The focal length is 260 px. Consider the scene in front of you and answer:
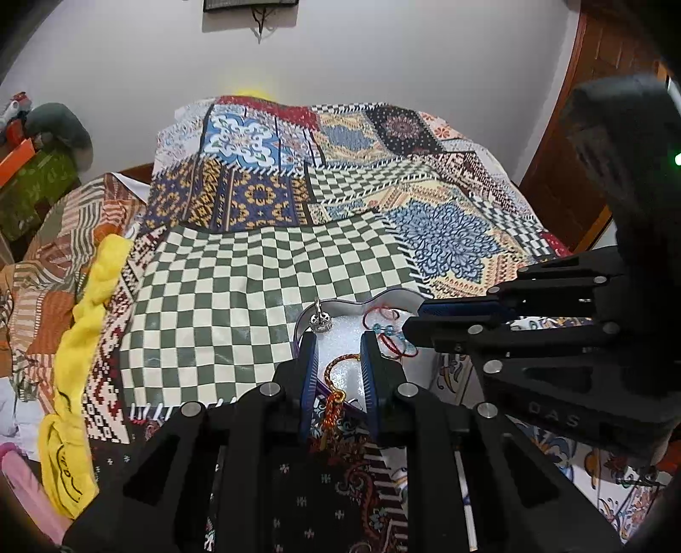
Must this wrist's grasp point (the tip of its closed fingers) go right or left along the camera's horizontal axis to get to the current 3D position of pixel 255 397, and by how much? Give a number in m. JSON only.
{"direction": "left", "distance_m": 0.027}

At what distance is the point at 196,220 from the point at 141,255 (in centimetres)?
8.7

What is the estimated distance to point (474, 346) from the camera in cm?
9.7

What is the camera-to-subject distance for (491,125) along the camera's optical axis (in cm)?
136.9

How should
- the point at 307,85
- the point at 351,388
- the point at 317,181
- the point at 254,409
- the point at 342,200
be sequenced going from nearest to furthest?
the point at 254,409
the point at 351,388
the point at 342,200
the point at 317,181
the point at 307,85

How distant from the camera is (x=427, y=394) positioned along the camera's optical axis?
7.6 centimetres

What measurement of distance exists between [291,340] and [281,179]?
0.837ft

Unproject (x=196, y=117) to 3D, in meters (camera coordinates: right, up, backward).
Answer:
(-0.256, 0.276, -0.348)

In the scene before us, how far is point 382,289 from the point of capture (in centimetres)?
22.6

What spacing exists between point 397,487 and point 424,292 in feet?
0.54

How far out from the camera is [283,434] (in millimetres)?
66

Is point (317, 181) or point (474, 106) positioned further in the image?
point (474, 106)

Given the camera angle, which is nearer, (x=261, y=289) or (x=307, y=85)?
(x=261, y=289)

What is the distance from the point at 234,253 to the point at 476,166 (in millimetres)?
573

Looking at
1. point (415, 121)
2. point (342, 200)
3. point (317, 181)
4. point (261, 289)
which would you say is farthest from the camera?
point (415, 121)

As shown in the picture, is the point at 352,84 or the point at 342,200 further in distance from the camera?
the point at 352,84

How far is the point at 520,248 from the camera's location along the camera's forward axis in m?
0.27

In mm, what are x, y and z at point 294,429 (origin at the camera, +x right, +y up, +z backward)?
(-14, -46, -67)

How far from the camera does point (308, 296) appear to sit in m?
0.21

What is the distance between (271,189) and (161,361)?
0.873 feet

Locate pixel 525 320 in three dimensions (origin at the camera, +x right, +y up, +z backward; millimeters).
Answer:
(159, -40, -184)

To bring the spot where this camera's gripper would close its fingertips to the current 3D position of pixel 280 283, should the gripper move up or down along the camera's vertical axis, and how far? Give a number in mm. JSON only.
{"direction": "up", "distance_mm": 27}

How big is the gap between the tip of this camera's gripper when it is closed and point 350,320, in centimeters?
5.9

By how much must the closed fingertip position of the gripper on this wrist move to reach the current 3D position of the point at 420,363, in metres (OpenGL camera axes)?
(0.054, -0.026, -0.036)

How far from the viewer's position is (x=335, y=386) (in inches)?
5.93

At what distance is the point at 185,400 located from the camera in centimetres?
14.5

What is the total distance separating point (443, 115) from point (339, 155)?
1.25 metres
